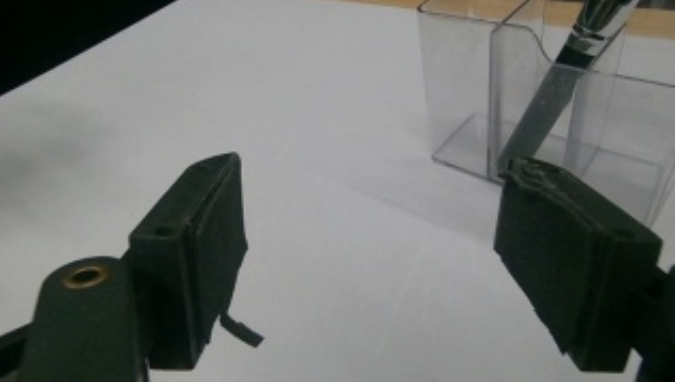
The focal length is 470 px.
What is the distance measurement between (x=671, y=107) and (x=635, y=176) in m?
0.039

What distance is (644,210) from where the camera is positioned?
8.62 inches

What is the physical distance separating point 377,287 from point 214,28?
410 millimetres

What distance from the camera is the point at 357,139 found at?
0.332 meters

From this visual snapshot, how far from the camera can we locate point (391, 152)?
0.314 meters

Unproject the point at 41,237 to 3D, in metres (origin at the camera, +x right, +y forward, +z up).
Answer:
(-0.204, 0.318, -0.032)

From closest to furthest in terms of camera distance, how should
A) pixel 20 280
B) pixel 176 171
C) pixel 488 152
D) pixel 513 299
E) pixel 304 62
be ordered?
pixel 513 299, pixel 488 152, pixel 20 280, pixel 176 171, pixel 304 62

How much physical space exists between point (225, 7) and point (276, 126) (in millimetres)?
294

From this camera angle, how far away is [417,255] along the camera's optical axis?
249mm

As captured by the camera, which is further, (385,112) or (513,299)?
(385,112)

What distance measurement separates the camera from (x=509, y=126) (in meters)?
0.240

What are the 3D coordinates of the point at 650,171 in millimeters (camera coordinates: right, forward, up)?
(137, 203, 8)

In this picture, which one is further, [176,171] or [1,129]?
[1,129]

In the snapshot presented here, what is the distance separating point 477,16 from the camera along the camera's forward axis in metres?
0.269

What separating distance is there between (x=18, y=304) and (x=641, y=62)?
37.3 centimetres

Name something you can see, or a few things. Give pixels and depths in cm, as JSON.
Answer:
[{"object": "holder", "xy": [575, 82], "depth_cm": 19.9}]

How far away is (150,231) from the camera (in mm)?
71

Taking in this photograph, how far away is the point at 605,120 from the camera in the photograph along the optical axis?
7.94 inches
